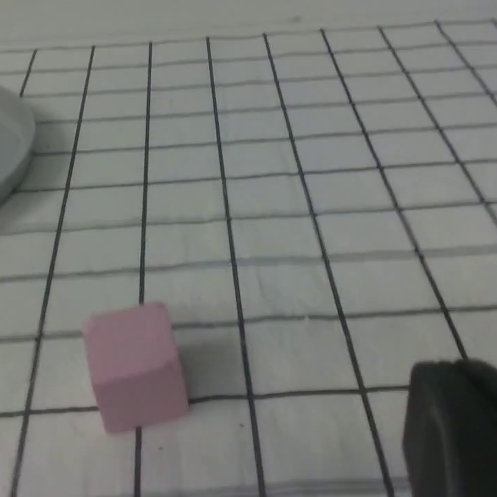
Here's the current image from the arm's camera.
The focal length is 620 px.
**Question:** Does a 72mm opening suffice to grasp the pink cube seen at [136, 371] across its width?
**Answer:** yes

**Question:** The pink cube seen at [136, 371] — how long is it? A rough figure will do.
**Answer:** 48mm

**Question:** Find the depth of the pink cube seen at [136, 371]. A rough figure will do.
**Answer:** 236mm

